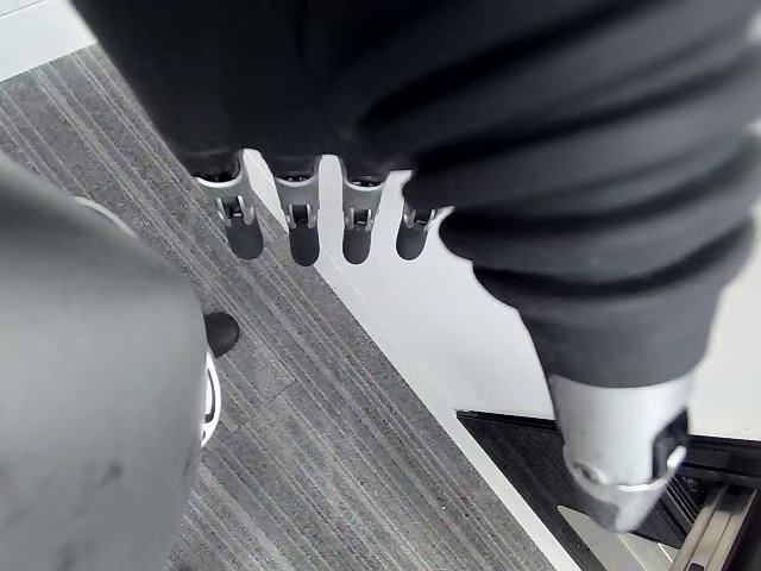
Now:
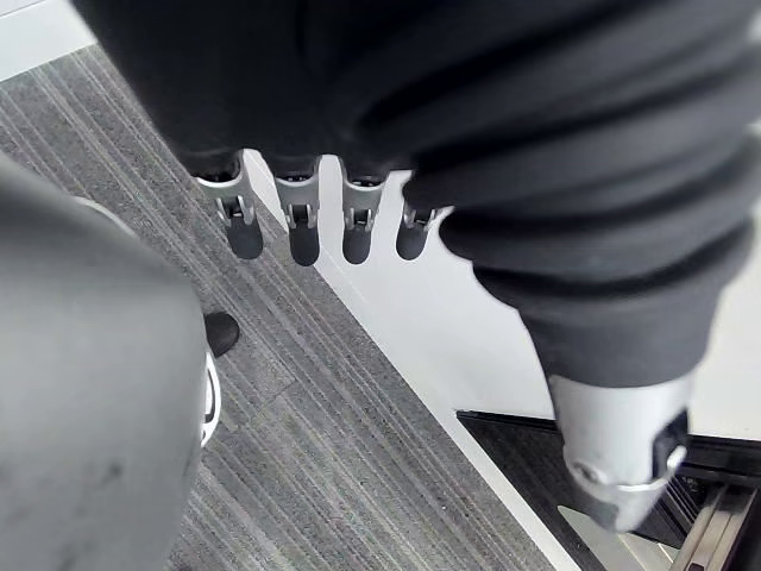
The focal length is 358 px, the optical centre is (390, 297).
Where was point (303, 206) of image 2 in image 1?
on the gripper
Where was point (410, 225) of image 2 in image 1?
on the gripper
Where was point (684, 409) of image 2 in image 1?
on the gripper
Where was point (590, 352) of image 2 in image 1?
on the gripper
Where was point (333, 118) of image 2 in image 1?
on the gripper
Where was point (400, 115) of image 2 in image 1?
on the gripper
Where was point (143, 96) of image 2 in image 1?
on the gripper
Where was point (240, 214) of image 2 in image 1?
on the gripper
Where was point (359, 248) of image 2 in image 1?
on the gripper
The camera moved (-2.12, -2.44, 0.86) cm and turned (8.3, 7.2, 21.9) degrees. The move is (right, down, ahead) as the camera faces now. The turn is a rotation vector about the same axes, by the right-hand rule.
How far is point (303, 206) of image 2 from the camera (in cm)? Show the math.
In image 1: it moves with the camera, so can't triangulate
Depth ≈ 14.5 cm
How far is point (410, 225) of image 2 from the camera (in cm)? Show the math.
In image 1: it moves with the camera, so can't triangulate
Depth ≈ 14.8 cm
